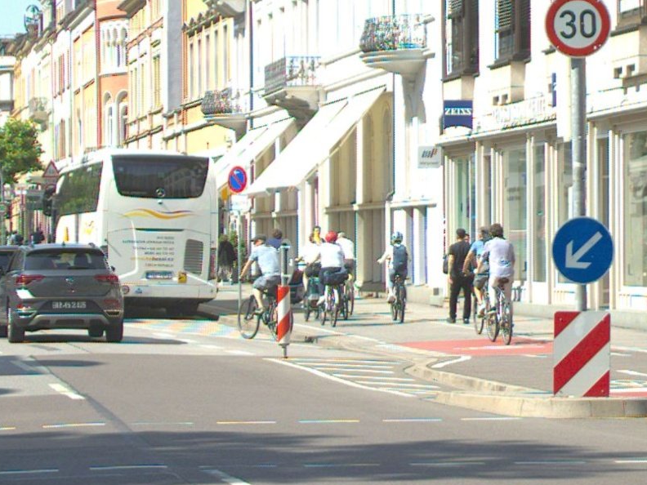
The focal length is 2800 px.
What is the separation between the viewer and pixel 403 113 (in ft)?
230

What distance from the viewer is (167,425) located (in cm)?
2241

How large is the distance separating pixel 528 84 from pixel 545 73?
0.74 m

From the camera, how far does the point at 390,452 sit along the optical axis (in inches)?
779

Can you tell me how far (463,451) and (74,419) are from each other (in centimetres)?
506

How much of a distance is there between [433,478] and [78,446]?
409 cm

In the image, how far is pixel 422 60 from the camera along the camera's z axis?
211ft

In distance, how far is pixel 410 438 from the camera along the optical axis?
69.7ft

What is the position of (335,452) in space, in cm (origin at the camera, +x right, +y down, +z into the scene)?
(8, 147, 1977)

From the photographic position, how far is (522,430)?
72.9 ft

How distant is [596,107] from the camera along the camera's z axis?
50783 millimetres

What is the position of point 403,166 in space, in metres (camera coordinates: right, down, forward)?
(2.01, -1.89, 69.95)

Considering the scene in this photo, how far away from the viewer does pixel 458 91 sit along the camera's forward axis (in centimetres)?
6278

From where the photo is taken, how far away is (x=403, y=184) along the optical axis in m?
70.2

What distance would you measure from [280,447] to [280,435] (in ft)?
3.83

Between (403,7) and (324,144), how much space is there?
529 cm

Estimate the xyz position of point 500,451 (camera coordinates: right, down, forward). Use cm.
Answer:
(125, 148, 1980)
